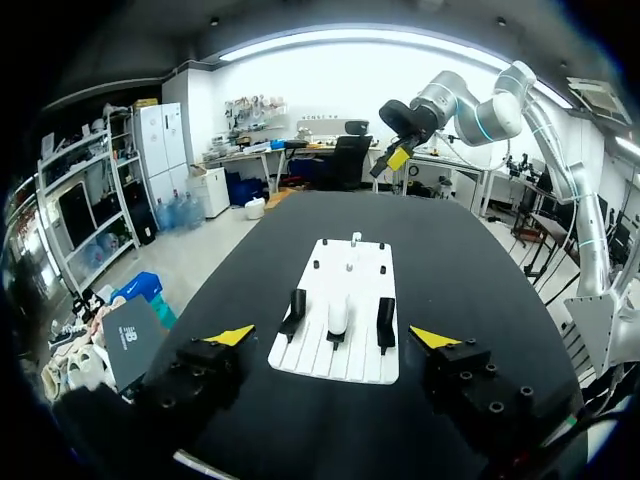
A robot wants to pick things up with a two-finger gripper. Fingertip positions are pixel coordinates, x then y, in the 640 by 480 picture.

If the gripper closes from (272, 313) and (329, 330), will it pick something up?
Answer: No

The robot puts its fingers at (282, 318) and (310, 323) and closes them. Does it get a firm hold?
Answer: Yes

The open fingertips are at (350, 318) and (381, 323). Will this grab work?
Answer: No

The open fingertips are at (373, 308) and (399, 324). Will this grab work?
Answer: Yes

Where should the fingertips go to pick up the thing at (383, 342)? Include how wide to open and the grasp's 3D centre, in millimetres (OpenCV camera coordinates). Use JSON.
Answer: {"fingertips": [[367, 330], [399, 332]], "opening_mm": 42, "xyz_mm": [63, 103, 255]}

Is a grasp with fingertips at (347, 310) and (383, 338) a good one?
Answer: No

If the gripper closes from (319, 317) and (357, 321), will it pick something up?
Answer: Yes

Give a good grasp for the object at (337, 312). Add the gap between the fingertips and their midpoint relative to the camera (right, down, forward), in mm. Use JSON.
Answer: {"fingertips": [[319, 324], [355, 326]], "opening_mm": 44, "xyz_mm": [4, 91, 250]}

